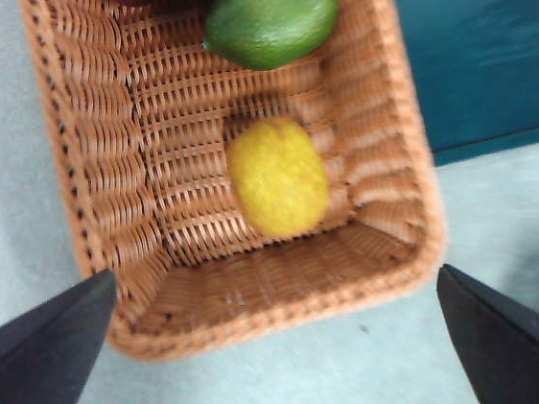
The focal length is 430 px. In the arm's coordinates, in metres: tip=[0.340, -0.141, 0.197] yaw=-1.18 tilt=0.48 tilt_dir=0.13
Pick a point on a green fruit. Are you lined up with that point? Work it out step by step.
Green fruit: pixel (271, 13)
Spot straight below the gripper: (247, 246)
Gap right in the picture ≈ 0.009 m
Gap up in the picture ≈ 0.130 m
Picture right, in the arm's axes = (cos(yaw), sin(yaw)) = (cos(-1.18), sin(-1.18)) = (0.381, -0.925)
Picture up, in the arm's axes = (-sin(yaw), cos(yaw)) = (0.925, 0.381)
Move = gap right · picture right + gap up · picture up = 0.009 · (0.381, -0.925) + 0.130 · (0.925, 0.381) = (0.124, 0.041) m
Goal = tip + move = (0.340, -0.141) + (0.124, 0.041) = (0.464, -0.100) m
Length of the move = √(0.124² + 0.041²) = 0.131 m
Lined up (within 0.02 m)? 0.131 ≥ 0.02, so no
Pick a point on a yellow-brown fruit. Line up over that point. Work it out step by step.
Yellow-brown fruit: pixel (277, 178)
Spot straight below the gripper: (247, 246)
Gap right in the picture ≈ 0.013 m
Gap up in the picture ≈ 0.040 m
Picture right, in the arm's axes = (cos(yaw), sin(yaw)) = (cos(-1.18), sin(-1.18)) = (0.381, -0.925)
Picture up, in the arm's axes = (-sin(yaw), cos(yaw)) = (0.925, 0.381)
Move = gap right · picture right + gap up · picture up = 0.013 · (0.381, -0.925) + 0.040 · (0.925, 0.381) = (0.042, 0.003) m
Goal = tip + move = (0.340, -0.141) + (0.042, 0.003) = (0.382, -0.138) m
Length of the move = √(0.042² + 0.003²) = 0.042 m
Lined up to begin with (within 0.02 m)? 0.042 ≥ 0.02, so no
